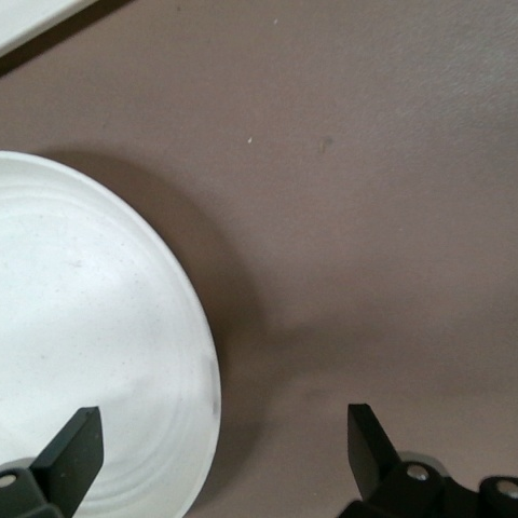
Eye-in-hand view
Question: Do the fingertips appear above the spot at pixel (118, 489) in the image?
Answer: Yes.

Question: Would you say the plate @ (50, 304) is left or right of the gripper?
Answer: Left.

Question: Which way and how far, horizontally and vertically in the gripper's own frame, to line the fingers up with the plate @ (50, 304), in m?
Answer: Left 0.086 m / up 0.034 m.

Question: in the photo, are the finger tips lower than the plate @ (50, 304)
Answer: Yes.

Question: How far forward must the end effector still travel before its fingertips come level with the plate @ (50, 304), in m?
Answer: 0.041 m.

